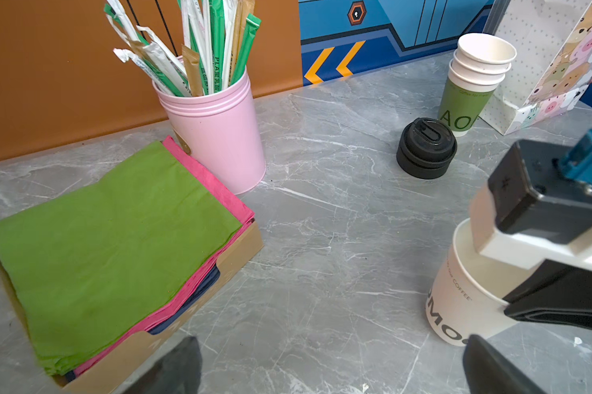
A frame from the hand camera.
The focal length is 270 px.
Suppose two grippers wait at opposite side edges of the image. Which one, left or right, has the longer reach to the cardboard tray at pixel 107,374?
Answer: Right.
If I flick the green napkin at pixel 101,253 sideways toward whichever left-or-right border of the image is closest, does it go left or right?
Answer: Left.
